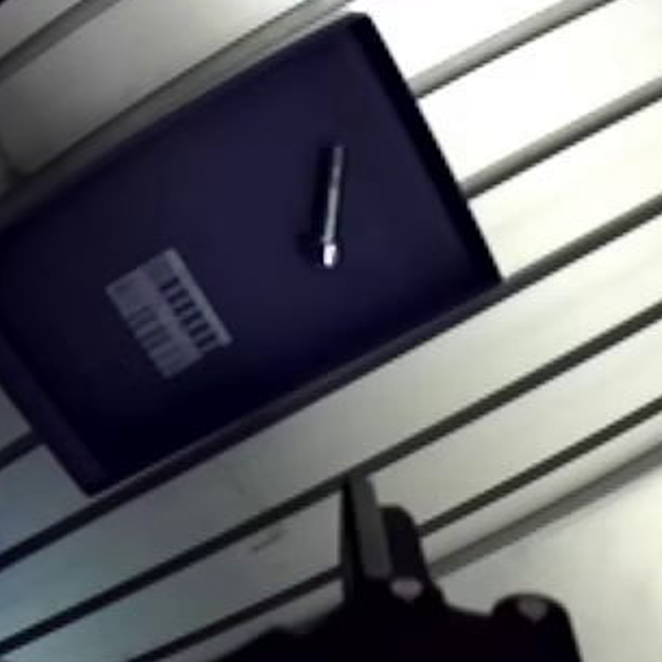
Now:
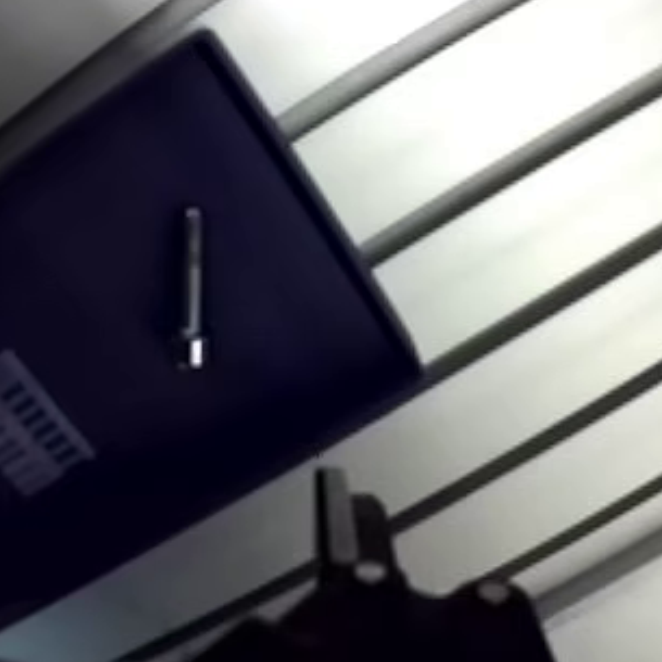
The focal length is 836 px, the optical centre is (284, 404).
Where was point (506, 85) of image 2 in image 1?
[567, 74]
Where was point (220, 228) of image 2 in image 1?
[355, 162]
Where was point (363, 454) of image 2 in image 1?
[442, 355]
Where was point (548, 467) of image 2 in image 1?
[582, 377]
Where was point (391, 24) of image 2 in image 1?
[488, 23]
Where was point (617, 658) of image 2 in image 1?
[631, 554]
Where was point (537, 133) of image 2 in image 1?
[587, 111]
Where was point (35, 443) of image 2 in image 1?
[181, 330]
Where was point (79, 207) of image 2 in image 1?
[246, 137]
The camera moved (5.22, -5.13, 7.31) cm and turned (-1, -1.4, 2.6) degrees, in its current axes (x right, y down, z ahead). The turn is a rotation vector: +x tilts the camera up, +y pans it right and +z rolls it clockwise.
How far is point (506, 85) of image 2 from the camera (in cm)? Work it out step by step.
Match in image 1: (567, 74)
Lens distortion: too large to triangulate
Depth: about 24.3 cm
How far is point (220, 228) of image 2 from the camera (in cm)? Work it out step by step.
Match in image 1: (355, 162)
Lens distortion: too large to triangulate
Depth: about 25.7 cm
